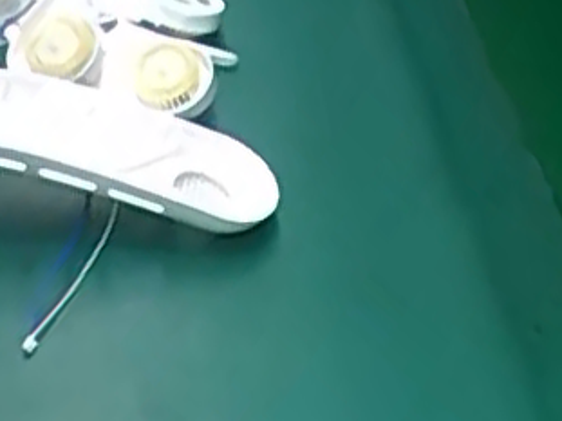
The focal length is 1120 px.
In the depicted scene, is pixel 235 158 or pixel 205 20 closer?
pixel 235 158

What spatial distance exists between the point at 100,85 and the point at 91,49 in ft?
0.061

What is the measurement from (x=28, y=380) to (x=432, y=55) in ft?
0.953

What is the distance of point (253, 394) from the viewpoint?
0.425 m

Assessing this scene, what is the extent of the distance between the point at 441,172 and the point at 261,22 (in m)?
0.227

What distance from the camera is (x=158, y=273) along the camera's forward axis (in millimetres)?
470

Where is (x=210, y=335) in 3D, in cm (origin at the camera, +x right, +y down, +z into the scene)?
(-2.8, 4.9, 44.2)

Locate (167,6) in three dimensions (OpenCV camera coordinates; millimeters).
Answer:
(-59, -105, 572)

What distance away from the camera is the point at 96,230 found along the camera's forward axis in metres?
0.470

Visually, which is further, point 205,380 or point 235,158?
point 235,158

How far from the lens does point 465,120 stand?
556 mm

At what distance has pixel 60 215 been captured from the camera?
48.3 centimetres

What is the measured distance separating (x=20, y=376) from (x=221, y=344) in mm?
78

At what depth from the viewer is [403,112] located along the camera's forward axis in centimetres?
60.3

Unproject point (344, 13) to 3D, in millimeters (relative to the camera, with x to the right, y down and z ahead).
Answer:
(38, -119, 674)

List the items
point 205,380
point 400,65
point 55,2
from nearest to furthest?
point 205,380 → point 55,2 → point 400,65

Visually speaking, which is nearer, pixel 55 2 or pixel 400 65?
pixel 55 2

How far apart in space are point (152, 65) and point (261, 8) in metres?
0.217

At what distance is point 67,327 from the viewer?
43.7 cm

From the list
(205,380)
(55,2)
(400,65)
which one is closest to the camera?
(205,380)

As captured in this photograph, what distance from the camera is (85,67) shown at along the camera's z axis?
0.523 m

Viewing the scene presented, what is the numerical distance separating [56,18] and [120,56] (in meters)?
0.035

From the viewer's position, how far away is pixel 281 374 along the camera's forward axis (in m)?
0.437
